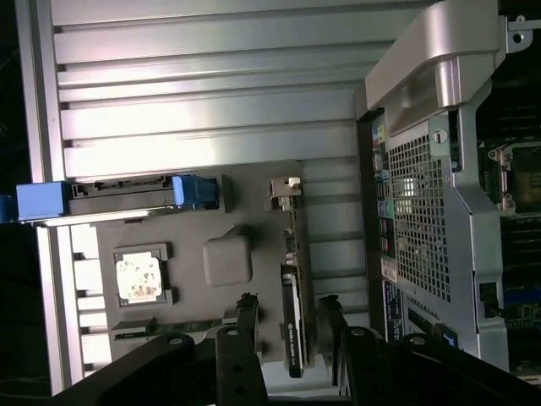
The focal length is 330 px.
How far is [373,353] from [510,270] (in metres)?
0.326

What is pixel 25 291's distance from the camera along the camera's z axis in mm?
1219

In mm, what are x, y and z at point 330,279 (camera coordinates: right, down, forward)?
(65, 77, 354)

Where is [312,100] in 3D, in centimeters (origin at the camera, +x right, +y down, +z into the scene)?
(4.5, -11.2, 34.8)

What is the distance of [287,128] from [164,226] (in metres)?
0.165

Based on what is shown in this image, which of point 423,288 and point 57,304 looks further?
point 57,304

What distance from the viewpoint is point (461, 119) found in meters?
0.198

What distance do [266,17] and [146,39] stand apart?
0.422ft

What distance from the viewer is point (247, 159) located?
1.147 ft

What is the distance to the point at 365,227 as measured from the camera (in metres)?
0.336

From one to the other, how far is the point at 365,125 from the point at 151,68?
0.756 feet

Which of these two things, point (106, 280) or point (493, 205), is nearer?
point (493, 205)

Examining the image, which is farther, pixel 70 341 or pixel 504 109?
pixel 70 341

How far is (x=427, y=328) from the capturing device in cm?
27.8

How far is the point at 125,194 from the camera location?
0.196m

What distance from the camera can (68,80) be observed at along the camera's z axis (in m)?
0.351

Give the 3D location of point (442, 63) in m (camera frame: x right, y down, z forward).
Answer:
(0.100, -0.083, 0.191)

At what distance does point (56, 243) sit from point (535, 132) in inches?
20.13

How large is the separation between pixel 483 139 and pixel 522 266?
0.134m

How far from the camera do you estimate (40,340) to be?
1225 mm

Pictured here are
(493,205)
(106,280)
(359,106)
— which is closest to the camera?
(493,205)

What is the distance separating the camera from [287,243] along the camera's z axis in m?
0.277

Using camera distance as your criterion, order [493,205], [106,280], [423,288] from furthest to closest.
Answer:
[106,280], [423,288], [493,205]
